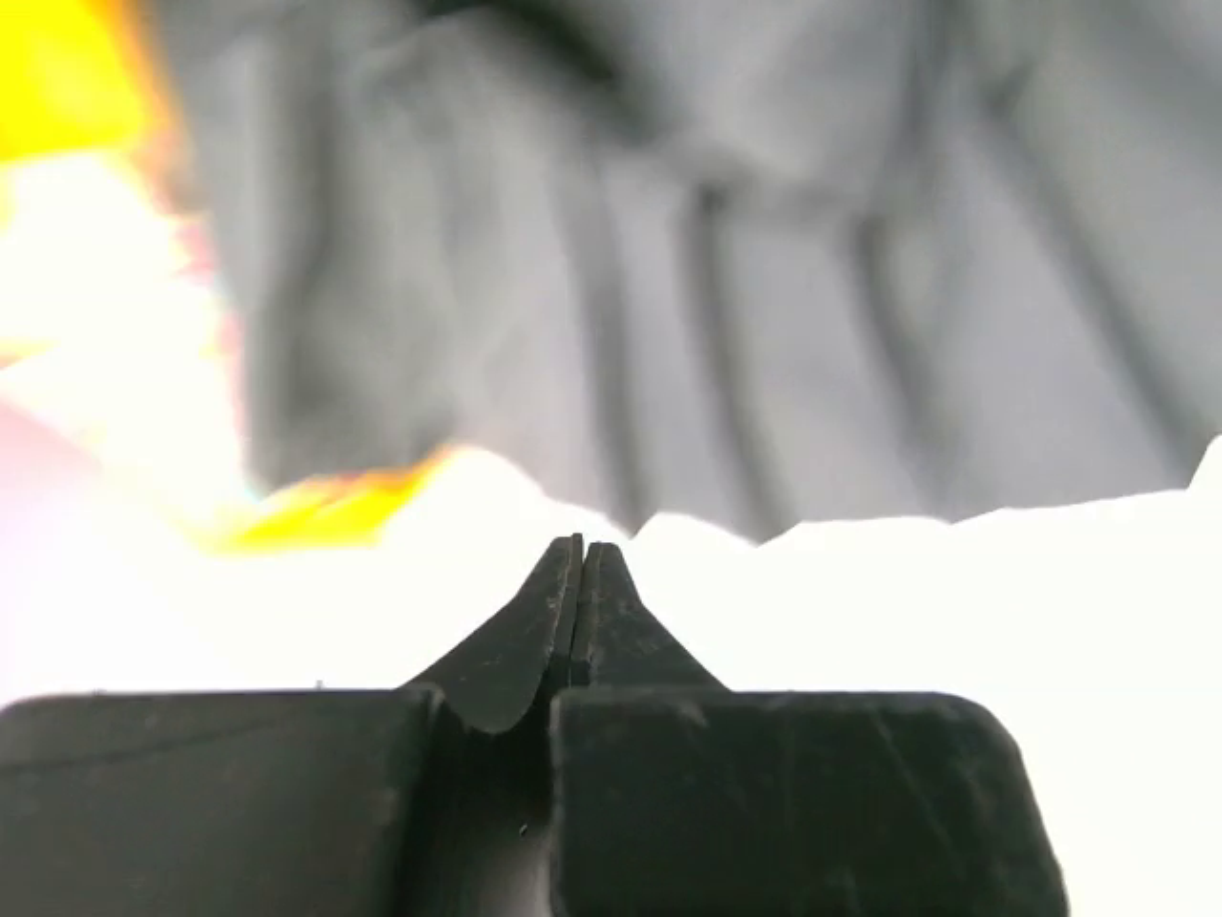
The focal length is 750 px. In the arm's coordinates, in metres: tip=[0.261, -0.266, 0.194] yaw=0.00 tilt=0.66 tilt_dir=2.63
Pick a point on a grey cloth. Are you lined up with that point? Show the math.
Grey cloth: pixel (760, 266)
Spot straight below the gripper: (876, 285)
Offset right in the picture ≈ -0.046 m
Offset up in the picture ≈ -0.001 m
Picture right, in the arm's axes = (cos(yaw), sin(yaw)) = (cos(0.00), sin(0.00)) = (1.000, 0.000)
Picture up, in the arm's axes = (-sin(yaw), cos(yaw)) = (0.000, 1.000)
Move = offset right · picture right + offset up · picture up = -0.046 · (1.000, 0.000) + (-0.001) · (0.000, 1.000) = (-0.046, -0.001) m
Goal = tip + move = (0.261, -0.266) + (-0.046, -0.001) = (0.215, -0.267) m
Distance to move = √((-0.046)² + (-0.001)²) = 0.046 m
Lined up (within 0.02 m)? 0.046 ≥ 0.02, so no
